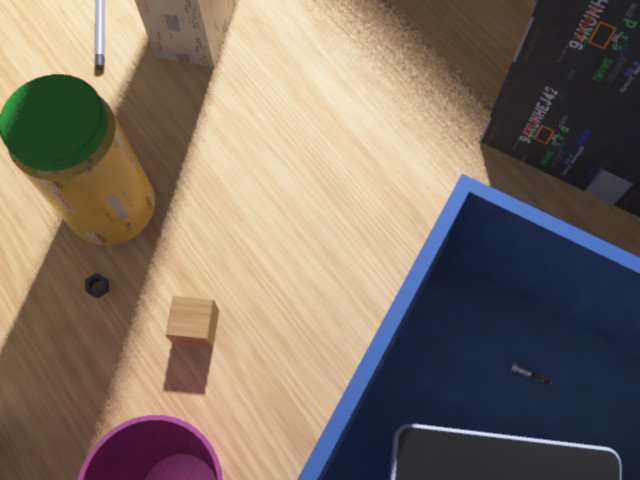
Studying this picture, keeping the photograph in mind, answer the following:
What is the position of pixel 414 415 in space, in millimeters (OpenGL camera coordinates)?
(69, -127, -497)

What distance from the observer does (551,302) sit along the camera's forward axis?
51.1 centimetres

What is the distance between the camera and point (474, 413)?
49.8 cm

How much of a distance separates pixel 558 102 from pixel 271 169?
231 millimetres

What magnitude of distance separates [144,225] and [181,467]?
0.618ft

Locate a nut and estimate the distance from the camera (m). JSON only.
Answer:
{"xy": [93, 280], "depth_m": 0.534}

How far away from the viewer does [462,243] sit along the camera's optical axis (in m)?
0.503

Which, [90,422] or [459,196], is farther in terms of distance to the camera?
[90,422]

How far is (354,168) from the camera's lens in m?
0.576

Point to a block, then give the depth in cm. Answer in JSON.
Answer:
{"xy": [192, 322], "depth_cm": 49.5}

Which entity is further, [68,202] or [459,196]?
[68,202]

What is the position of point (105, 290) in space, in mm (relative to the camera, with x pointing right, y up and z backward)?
(-166, -39, -530)

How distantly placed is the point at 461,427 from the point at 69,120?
1.116 ft

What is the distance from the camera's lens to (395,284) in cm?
53.8

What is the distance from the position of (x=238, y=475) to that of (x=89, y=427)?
11.5 centimetres

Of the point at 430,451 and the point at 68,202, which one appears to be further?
the point at 68,202

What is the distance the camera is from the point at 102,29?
2.038 ft

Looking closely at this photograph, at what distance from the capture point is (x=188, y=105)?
599 millimetres

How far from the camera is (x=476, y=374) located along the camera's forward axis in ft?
1.668
